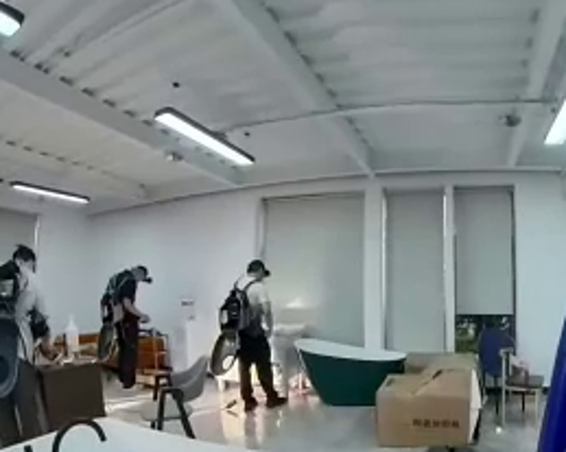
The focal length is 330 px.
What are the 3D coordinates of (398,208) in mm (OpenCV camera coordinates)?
(1487, -266, 4260)

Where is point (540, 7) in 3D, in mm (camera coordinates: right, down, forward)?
(1337, -1435, 1448)

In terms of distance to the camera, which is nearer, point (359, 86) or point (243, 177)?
point (359, 86)

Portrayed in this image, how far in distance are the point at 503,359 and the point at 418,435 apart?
3.903 ft

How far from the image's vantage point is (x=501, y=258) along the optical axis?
11.296 ft

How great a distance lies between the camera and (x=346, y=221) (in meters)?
4.528

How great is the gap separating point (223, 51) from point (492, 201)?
3366mm

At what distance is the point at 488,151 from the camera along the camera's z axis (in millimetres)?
3468

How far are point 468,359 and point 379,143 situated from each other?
8.697 feet

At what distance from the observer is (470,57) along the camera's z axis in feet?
6.934

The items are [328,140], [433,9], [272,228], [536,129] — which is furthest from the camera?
[272,228]

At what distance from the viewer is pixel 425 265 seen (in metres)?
3.936

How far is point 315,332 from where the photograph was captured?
14.511 ft

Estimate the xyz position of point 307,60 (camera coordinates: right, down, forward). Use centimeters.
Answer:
(11.1, -128.0, 259.7)

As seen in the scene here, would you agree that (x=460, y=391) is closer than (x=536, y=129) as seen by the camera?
Yes

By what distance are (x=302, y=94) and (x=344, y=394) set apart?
301.7cm

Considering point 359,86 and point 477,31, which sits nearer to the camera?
point 477,31

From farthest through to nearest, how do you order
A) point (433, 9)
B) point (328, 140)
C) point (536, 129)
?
point (328, 140)
point (536, 129)
point (433, 9)

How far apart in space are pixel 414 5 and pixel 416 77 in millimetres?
776

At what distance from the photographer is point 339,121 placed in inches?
128.68

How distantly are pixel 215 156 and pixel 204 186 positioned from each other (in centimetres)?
87.6

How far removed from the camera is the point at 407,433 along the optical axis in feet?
7.100

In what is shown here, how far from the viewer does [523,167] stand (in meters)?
3.184
